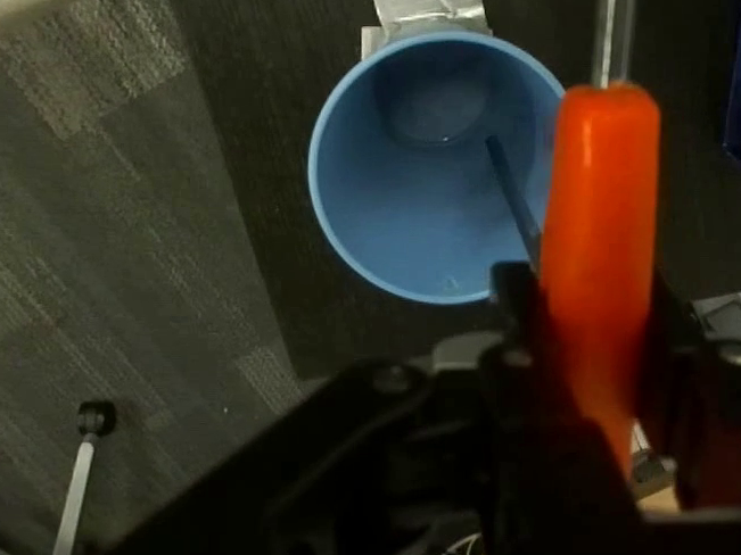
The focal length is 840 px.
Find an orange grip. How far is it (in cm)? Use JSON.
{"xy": [599, 235], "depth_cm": 14.1}
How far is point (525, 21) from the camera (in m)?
0.372
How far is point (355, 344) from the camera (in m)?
0.433
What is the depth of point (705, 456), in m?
0.121
